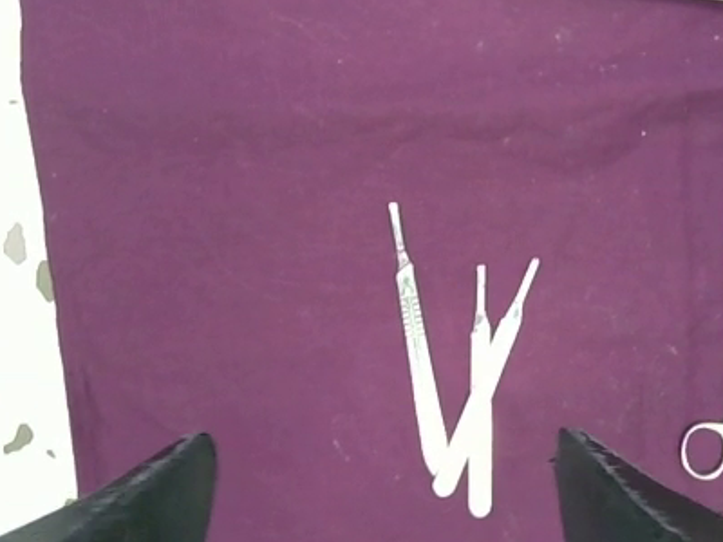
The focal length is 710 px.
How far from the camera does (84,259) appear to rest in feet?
1.155

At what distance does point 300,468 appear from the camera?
346 mm

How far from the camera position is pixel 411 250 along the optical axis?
0.340m

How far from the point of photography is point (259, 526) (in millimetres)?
348

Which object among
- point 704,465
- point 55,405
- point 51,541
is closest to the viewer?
point 51,541

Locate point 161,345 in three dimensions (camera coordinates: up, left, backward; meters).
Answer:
(-0.037, 0.096, -0.350)

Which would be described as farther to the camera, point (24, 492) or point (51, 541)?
point (24, 492)

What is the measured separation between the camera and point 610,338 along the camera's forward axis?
333 millimetres

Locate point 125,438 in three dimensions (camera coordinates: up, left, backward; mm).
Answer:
(-83, 116, -352)

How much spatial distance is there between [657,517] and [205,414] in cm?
28.7

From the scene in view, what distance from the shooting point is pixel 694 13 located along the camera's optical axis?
0.328m

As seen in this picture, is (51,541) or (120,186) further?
(120,186)

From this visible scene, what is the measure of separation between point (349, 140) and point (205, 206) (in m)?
0.076

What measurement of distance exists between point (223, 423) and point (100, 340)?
72 mm

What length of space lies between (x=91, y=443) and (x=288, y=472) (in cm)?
9.8

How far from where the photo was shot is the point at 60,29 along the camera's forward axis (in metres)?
0.351

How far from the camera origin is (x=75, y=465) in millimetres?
355

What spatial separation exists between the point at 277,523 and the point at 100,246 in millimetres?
160

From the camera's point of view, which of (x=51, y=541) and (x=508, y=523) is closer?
(x=51, y=541)

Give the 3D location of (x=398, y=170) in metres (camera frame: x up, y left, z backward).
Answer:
(0.047, -0.018, -0.340)

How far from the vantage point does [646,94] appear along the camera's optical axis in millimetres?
330

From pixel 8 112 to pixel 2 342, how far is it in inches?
4.32

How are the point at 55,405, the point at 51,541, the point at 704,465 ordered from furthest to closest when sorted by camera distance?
1. the point at 55,405
2. the point at 704,465
3. the point at 51,541
